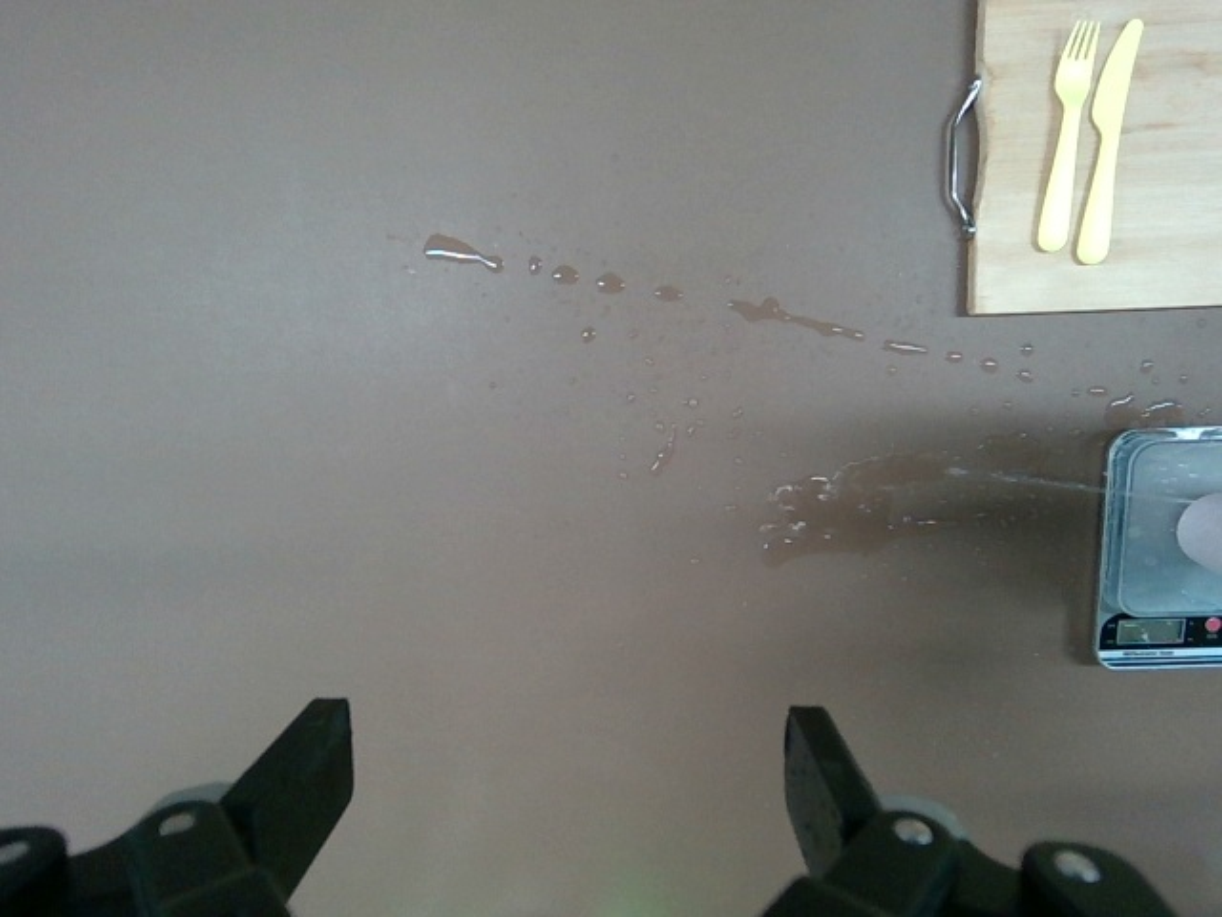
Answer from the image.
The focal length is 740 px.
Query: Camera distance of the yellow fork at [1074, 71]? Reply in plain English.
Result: Somewhere near 21.3 in.
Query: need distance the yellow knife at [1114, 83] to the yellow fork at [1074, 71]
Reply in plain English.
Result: It comes to 1.2 in.
